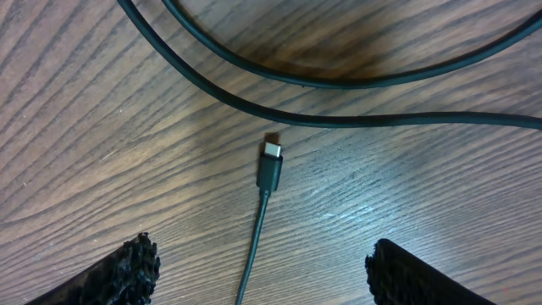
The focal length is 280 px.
Move the end effector until it points at the small silver connector @ [272, 149] — how far in each direction, sideways and vertical? Tell me briefly. 0.2 centimetres right and 1.3 centimetres up should do it.
What is the depth value of the small silver connector @ [272, 149]? Tell me briefly. It's 14.2 centimetres away.
